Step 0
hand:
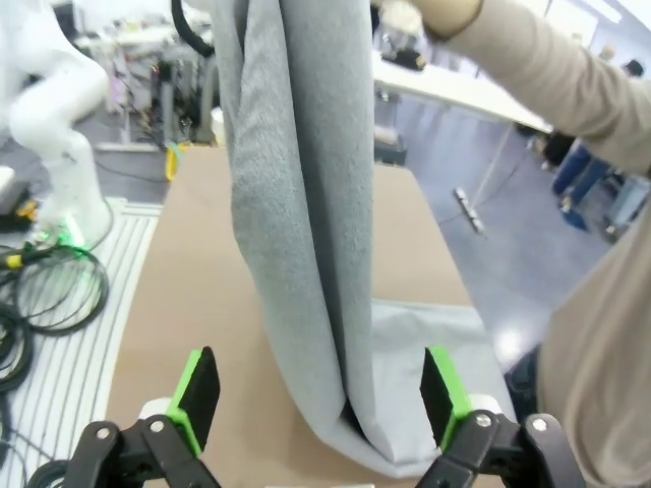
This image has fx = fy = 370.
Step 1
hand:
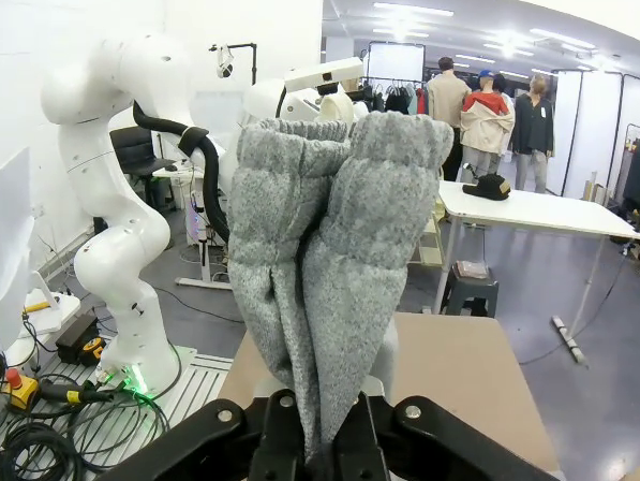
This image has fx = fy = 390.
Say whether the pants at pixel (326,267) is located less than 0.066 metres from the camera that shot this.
No

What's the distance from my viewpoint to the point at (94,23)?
About 2.54 metres

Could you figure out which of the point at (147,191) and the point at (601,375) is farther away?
The point at (147,191)

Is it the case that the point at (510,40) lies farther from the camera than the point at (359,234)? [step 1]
Yes

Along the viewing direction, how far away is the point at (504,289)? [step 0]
About 2.01 metres

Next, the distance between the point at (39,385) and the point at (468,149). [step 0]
About 3.70 metres

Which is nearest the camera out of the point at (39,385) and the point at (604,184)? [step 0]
The point at (39,385)

